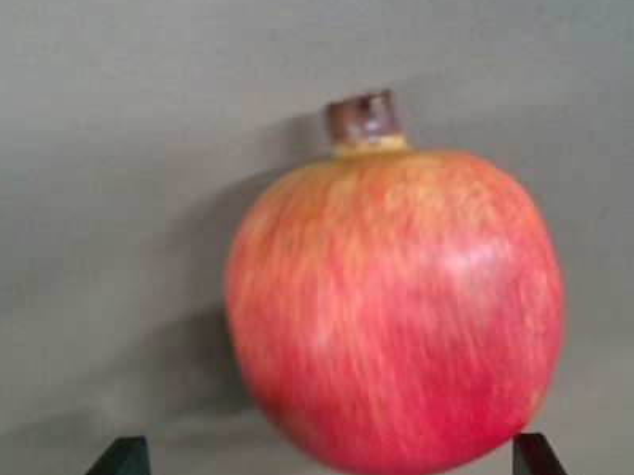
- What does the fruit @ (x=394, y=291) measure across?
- Around 3.1 inches, I'd say.
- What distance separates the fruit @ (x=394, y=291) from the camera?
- It's about 4.8 inches away.
